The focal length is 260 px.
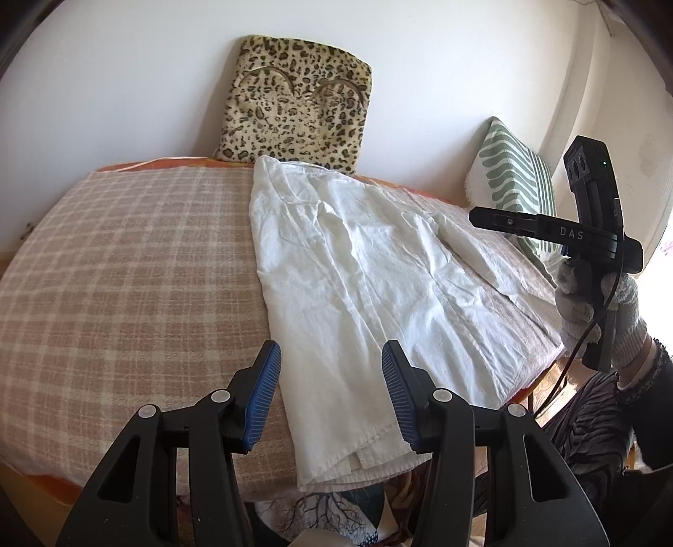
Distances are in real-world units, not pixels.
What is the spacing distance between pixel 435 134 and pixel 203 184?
2.533 ft

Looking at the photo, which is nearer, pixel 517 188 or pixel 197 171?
pixel 197 171

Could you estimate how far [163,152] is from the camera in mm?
545

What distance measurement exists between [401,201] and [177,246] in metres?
0.53

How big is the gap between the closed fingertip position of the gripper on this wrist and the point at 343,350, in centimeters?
10.7

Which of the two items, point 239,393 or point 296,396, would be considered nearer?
point 239,393

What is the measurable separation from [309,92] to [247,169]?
0.26m

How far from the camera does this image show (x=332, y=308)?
268 mm

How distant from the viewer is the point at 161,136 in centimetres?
51.3

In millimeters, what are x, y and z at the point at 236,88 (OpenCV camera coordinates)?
(-225, -450, 462)

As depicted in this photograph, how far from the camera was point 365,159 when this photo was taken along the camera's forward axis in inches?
30.12

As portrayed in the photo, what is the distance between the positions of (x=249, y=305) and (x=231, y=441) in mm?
188

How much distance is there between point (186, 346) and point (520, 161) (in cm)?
120.0

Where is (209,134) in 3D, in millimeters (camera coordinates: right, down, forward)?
(-331, -389, 567)

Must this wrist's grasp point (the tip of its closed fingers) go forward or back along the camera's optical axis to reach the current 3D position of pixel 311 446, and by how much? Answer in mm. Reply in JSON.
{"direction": "forward", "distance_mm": 28}

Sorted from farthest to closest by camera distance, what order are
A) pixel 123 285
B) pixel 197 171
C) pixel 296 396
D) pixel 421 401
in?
pixel 197 171, pixel 123 285, pixel 296 396, pixel 421 401

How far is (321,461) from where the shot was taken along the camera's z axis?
15.1 cm

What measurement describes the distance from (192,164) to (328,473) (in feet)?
2.05

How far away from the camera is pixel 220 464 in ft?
0.15

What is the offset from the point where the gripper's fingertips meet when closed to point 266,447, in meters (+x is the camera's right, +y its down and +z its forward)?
(-0.046, 0.083, 0.019)

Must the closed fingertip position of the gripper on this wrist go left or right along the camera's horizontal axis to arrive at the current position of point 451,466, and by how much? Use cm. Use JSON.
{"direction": "right", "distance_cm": 2.9}

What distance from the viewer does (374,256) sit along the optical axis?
36.8cm

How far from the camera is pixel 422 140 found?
0.77 m

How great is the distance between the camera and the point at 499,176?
0.78 metres

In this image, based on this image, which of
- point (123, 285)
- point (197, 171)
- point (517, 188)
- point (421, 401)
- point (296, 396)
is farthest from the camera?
point (517, 188)

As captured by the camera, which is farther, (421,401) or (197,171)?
(197,171)

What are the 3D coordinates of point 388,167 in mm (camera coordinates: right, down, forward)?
(190, -377, 807)
